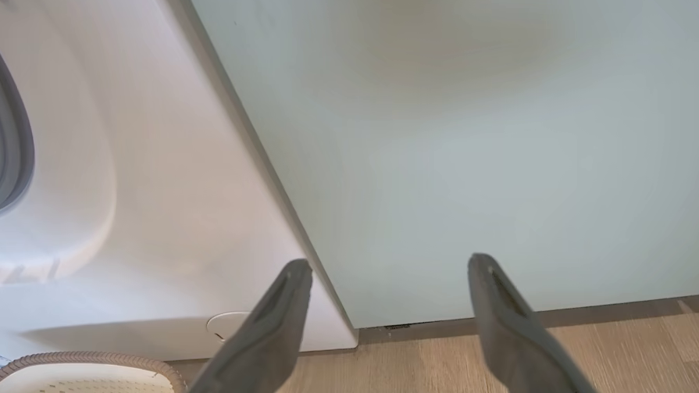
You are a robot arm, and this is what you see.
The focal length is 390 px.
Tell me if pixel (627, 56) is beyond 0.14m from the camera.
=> Yes.
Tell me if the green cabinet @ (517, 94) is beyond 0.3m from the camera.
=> No.
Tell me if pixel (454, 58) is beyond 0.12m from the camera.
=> Yes.
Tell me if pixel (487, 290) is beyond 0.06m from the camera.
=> Yes.
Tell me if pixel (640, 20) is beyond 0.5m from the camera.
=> No.
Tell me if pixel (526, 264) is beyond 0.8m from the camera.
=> No.
